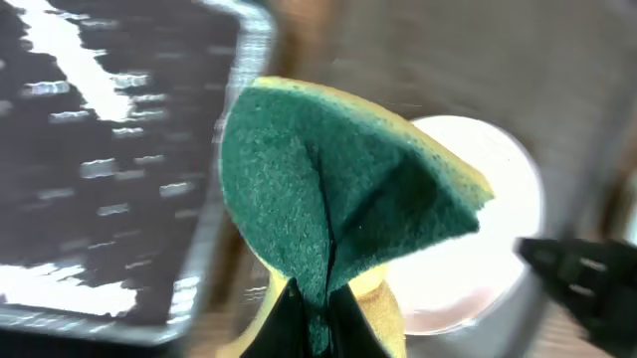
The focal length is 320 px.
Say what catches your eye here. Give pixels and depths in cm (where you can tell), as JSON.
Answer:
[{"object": "teal-and-yellow sponge", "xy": [338, 199]}, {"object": "plate", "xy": [478, 250], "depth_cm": 29.0}]

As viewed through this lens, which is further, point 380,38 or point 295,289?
point 380,38

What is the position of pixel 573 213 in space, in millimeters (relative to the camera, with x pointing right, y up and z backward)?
(246, -32, -309)

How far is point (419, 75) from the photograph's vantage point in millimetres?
254

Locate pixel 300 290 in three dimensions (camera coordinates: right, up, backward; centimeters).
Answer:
(-0.5, -2.7, -7.9)

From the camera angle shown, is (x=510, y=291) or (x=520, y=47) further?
(x=510, y=291)

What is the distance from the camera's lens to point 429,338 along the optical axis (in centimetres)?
30.1

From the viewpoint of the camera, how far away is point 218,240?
24.2 cm

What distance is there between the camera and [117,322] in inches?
9.37

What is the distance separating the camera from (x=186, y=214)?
23.4cm

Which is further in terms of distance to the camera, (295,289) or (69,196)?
(69,196)

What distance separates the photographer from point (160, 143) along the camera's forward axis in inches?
8.75

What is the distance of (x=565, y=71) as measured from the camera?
28.1 centimetres

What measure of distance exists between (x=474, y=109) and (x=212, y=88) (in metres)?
0.21

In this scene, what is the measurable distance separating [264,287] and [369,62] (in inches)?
7.64

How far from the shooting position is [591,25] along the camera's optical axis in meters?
0.28

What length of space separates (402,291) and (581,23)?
0.28 meters

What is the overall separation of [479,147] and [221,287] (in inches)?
9.43
